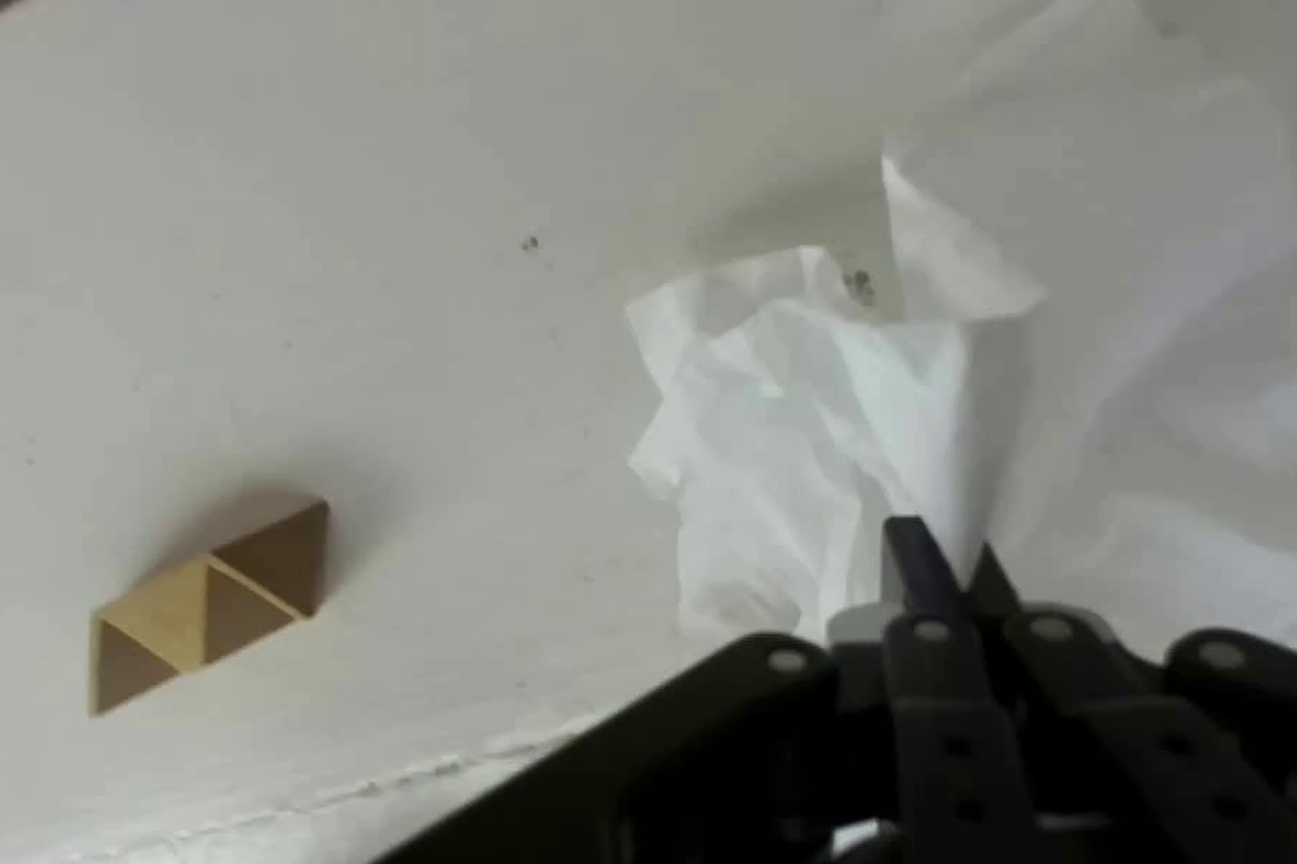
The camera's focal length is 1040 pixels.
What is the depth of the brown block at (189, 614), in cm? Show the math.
Physical size ≈ 5.3 cm
Edge pixels: (91, 660), (323, 554)
Apparent size = √((323 - 91)² + (660 - 554)²) = 255 px
Distance from the camera = focal length × physical size / apparent size = 1040 × 5.3 / 255 = 21.6 cm
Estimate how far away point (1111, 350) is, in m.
0.164
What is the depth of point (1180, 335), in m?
0.165
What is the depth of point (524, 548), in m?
0.216
